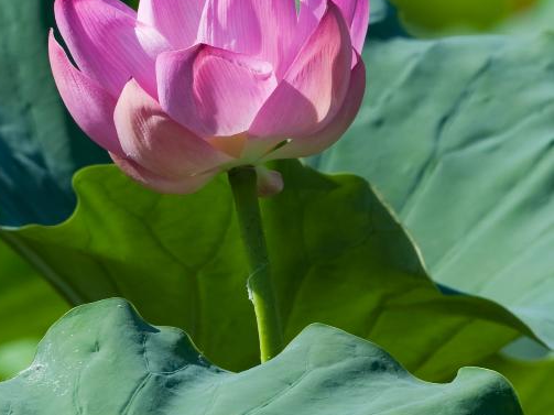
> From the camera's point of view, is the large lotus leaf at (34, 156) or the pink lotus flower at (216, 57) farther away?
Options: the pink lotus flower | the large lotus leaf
the large lotus leaf
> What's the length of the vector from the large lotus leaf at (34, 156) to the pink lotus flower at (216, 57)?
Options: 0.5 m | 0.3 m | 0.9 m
0.3 m
